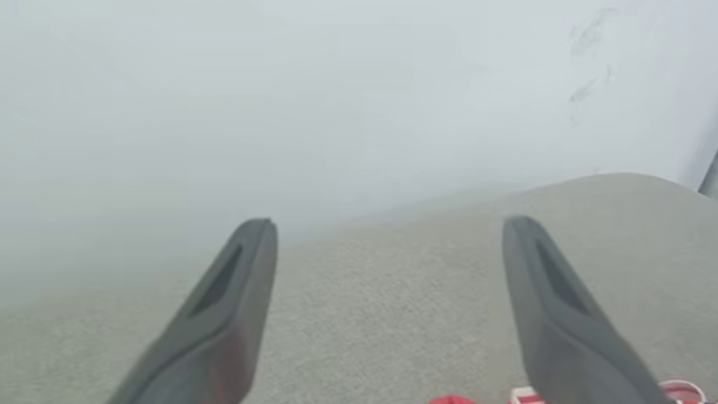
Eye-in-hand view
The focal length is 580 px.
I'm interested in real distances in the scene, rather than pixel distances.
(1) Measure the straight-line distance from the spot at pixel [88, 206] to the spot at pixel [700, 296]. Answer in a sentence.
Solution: The estimated distance from the spot at pixel [700, 296] to the spot at pixel [88, 206] is 52.9 centimeters.
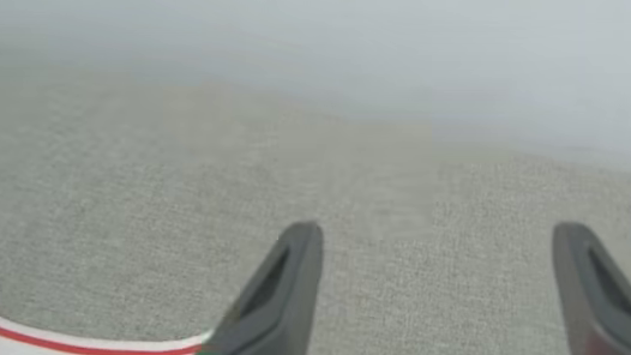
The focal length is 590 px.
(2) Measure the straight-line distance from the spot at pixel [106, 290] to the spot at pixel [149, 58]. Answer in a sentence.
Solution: The estimated distance from the spot at pixel [149, 58] to the spot at pixel [106, 290] is 38.3 centimeters.
